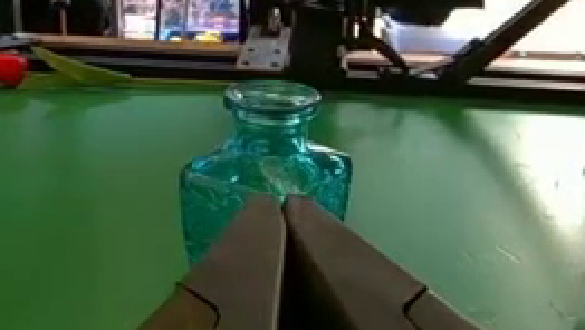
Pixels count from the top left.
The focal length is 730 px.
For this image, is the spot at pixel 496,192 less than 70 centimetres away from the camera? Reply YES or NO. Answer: YES
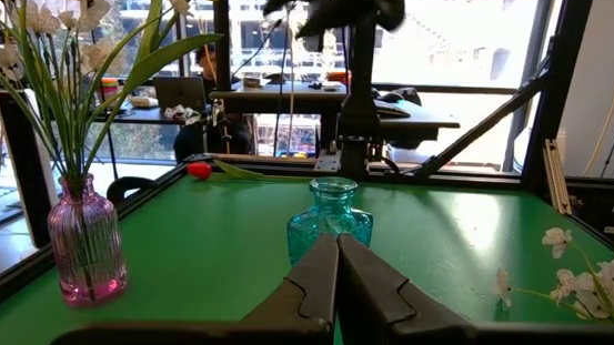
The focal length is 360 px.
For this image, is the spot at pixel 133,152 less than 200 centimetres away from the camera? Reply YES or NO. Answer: NO
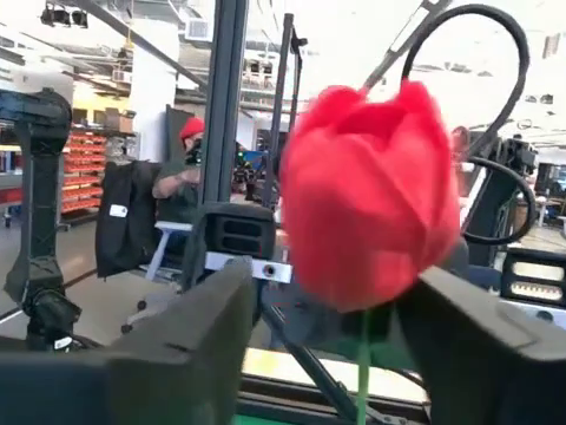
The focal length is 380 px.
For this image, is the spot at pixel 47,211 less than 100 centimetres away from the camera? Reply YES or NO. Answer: YES
